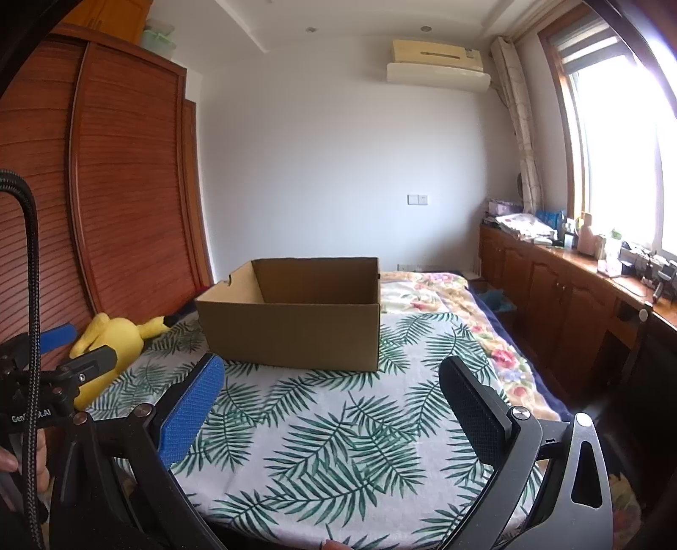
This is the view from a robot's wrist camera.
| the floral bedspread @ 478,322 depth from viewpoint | 96.8 cm |
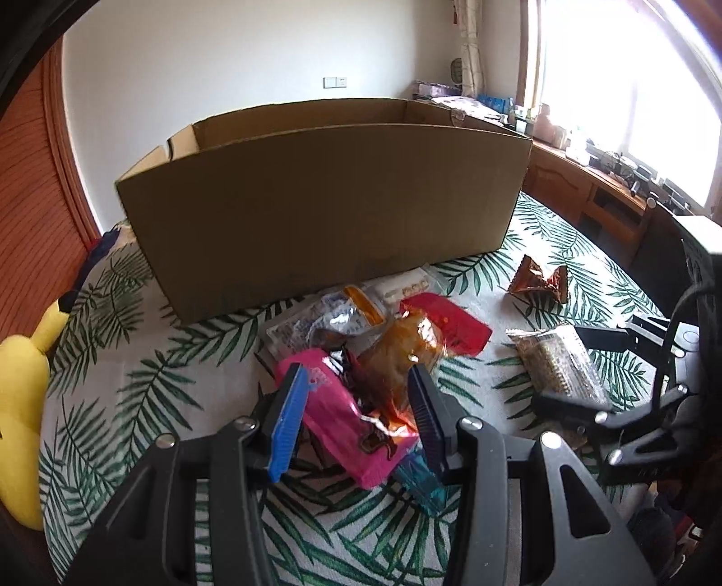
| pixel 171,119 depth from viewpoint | 118.7 cm |
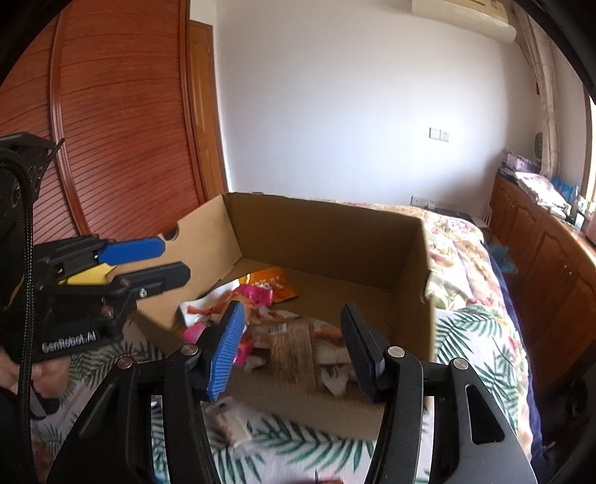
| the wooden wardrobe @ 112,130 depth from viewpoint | 59.7 cm |
